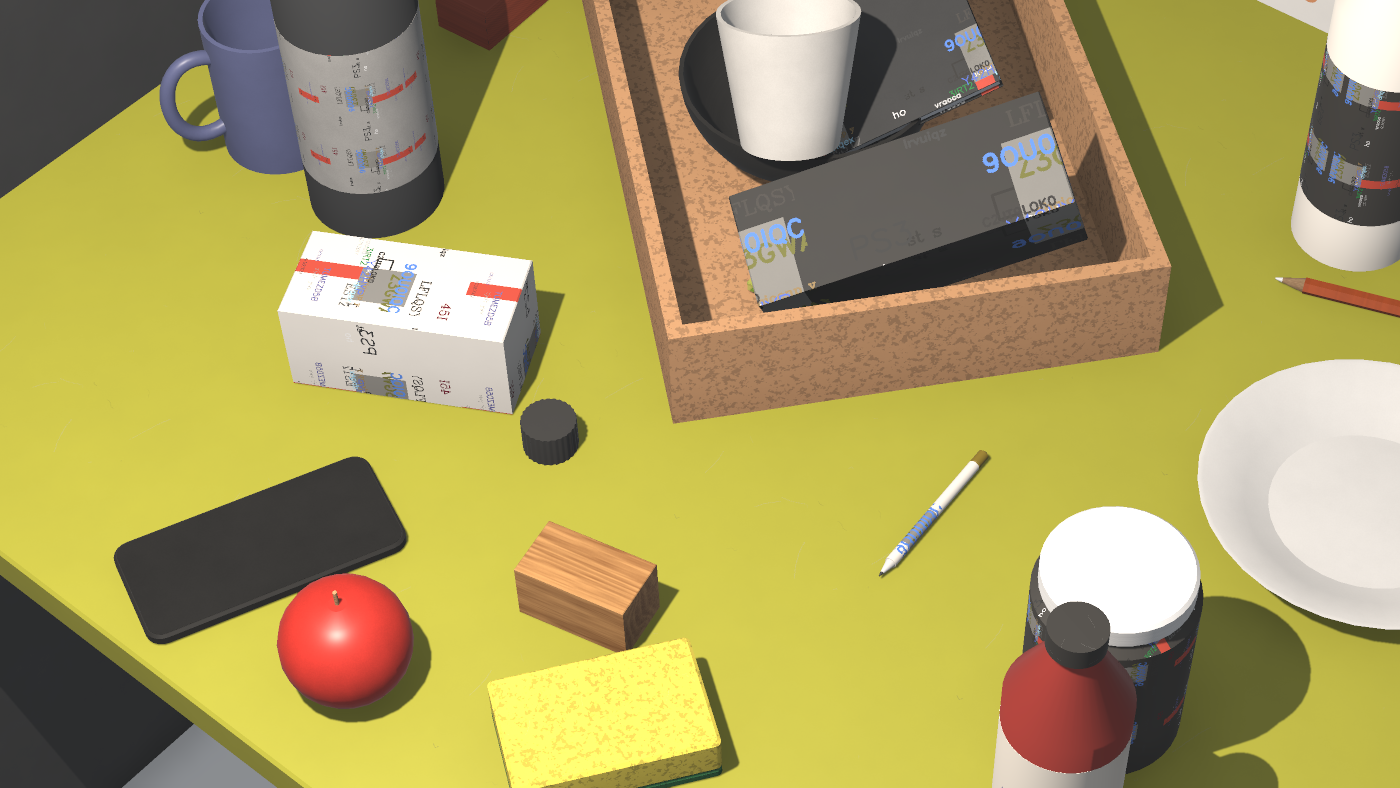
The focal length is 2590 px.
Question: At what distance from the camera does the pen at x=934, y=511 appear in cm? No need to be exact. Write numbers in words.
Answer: one hundred forty-nine centimetres

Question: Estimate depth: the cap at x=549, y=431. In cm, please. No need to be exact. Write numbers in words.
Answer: one hundred fifty-two centimetres

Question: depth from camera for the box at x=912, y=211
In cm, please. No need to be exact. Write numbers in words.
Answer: one hundred fifty-two centimetres

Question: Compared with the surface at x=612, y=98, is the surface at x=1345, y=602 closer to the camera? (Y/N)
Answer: Y

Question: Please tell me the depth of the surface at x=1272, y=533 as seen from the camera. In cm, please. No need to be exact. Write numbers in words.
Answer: one hundred forty-eight centimetres

